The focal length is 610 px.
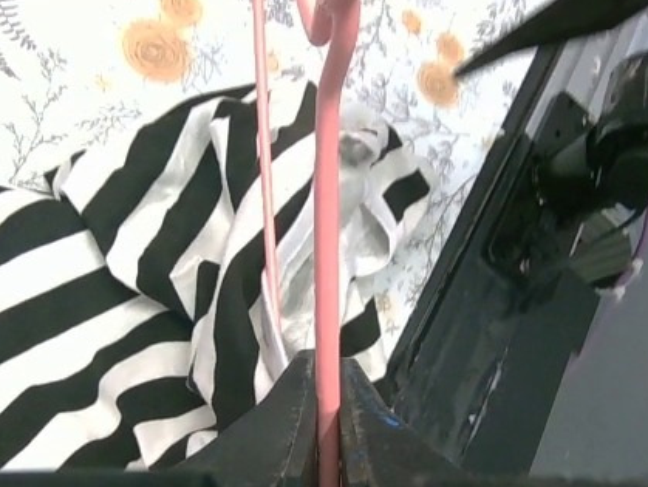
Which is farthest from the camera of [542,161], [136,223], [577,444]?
[542,161]

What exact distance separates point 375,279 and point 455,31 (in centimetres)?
24.0

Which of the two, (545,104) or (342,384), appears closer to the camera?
(342,384)

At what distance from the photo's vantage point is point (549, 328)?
46.5 cm

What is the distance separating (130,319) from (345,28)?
0.774ft

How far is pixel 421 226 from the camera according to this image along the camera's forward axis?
1.451 ft

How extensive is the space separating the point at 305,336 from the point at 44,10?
247 mm

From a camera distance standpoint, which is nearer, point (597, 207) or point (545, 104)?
point (597, 207)

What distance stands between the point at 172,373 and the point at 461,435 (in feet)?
0.687

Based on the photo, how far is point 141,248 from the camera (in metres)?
0.281

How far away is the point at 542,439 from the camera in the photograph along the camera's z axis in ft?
1.411

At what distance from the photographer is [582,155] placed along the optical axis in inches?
17.67

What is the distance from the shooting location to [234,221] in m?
0.305

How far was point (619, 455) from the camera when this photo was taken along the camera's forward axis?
18.04 inches

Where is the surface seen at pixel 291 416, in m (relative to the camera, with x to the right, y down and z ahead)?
(-0.005, 0.029, 0.099)

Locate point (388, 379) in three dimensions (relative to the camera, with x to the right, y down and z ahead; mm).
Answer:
(43, 91, 397)

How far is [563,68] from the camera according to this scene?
57.1cm

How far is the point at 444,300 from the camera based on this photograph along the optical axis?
0.433 m

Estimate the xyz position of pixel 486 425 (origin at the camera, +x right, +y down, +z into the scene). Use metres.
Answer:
(0.114, 0.128, 0.413)

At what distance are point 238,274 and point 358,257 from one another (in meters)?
0.110

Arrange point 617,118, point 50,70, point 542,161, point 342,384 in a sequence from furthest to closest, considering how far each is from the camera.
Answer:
point 542,161 → point 617,118 → point 50,70 → point 342,384

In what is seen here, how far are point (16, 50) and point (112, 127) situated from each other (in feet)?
0.217

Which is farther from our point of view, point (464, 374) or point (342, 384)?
point (464, 374)
